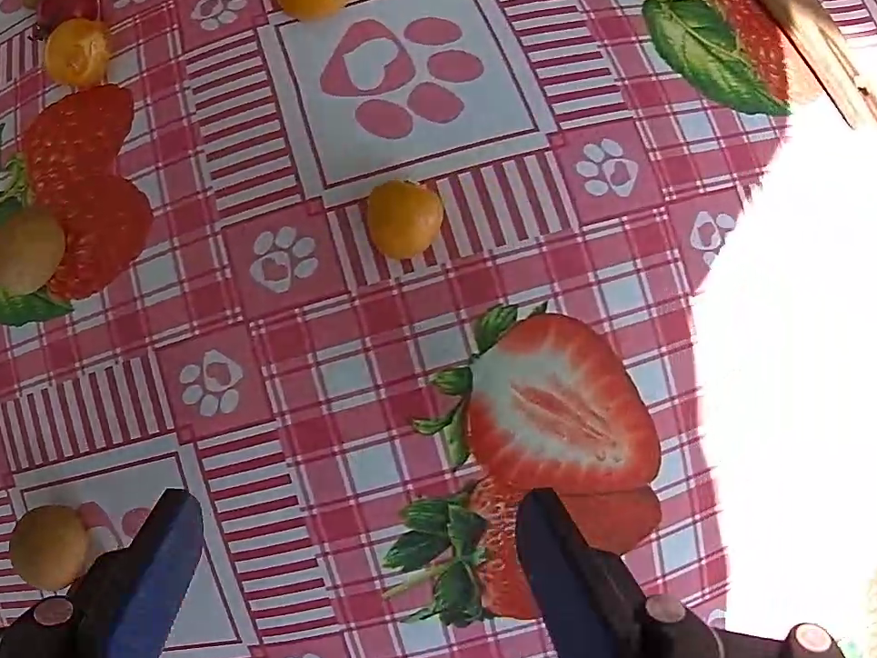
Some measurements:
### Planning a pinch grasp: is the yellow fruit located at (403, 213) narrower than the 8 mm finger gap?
nope

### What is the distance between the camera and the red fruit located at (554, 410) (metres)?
0.144 m

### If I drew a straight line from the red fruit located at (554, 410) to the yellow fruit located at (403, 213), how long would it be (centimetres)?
6.6 cm

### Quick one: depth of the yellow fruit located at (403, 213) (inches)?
5.3 in

